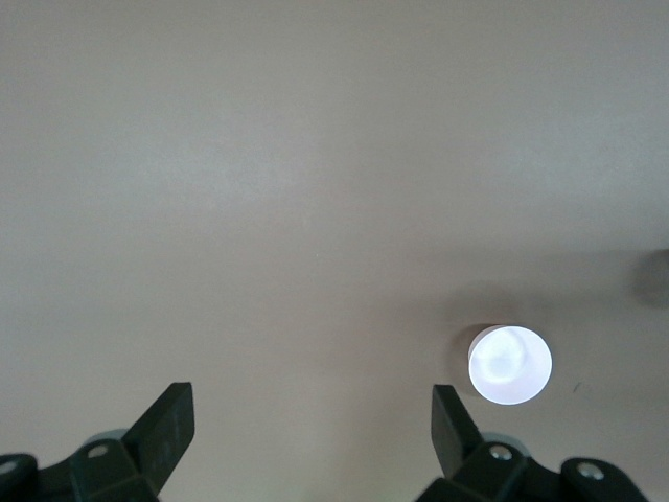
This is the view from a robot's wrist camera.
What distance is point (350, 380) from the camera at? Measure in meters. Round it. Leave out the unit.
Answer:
0.63
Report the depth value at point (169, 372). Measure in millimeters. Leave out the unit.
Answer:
643
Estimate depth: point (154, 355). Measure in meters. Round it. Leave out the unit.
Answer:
0.64
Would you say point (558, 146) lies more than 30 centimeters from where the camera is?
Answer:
Yes.
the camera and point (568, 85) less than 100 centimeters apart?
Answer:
Yes.
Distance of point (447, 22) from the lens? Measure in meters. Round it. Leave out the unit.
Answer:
0.56
